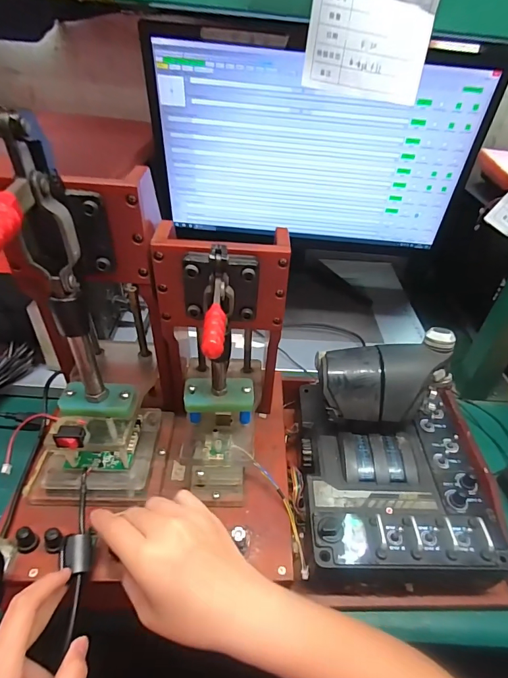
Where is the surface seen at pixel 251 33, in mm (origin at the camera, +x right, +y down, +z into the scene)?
(-2, -395, 543)

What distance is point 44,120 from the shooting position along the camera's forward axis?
2.589 feet

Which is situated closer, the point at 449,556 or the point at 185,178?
the point at 449,556

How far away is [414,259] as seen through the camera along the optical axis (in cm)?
82.6

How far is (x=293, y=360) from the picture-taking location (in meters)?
0.590

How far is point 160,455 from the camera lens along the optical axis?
1.254ft

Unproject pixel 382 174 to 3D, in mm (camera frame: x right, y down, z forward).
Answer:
(209, -263, 643)

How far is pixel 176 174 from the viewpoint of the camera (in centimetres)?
67.4

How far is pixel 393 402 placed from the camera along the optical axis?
0.408 meters

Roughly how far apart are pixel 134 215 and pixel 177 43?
0.406 metres

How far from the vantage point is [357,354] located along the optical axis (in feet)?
1.405

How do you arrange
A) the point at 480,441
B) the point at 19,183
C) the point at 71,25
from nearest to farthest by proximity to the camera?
the point at 19,183 < the point at 480,441 < the point at 71,25

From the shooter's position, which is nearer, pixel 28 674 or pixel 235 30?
pixel 28 674

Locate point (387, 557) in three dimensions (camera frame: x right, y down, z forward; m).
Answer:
(0.118, 0.193, 0.325)

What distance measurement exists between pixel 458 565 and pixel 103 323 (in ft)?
1.673

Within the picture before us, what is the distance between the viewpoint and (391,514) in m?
0.360

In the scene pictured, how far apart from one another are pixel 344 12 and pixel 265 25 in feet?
0.756

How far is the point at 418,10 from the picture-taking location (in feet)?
1.153

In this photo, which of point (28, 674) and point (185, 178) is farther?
point (185, 178)

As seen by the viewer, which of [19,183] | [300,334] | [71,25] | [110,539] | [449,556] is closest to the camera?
[19,183]

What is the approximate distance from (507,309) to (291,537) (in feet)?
1.296

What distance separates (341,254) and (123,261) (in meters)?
0.645

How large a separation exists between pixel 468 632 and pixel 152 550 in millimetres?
325
